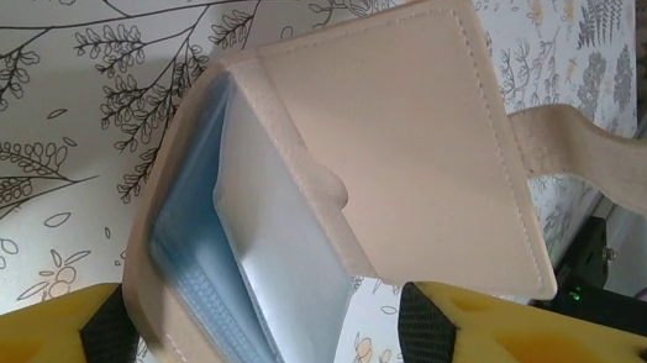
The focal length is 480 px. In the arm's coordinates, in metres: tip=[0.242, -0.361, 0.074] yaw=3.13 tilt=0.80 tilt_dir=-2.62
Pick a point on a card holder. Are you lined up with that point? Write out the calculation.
Card holder: at (340, 152)
Going straight down, the gripper lands at: (227, 283)
Gap right in the image ≈ 0.047 m
Gap up in the image ≈ 0.024 m
Image right, in the arm's axes = (cos(yaw), sin(yaw)) = (cos(3.13), sin(3.13)) = (-1.000, 0.012)
Image up, in the arm's axes = (-sin(yaw), cos(yaw)) = (-0.012, -1.000)
Move = gap right × image right + gap up × image up = 0.047 × (-1.000, 0.012) + 0.024 × (-0.012, -1.000) = (-0.047, -0.023) m
Target = tip + move = (0.242, -0.361) + (-0.047, -0.023) = (0.195, -0.384) m
Length of the move = √((-0.047)² + (-0.023)²) = 0.052 m
Lined up (within 0.02 m)? 0.052 ≥ 0.02, so no
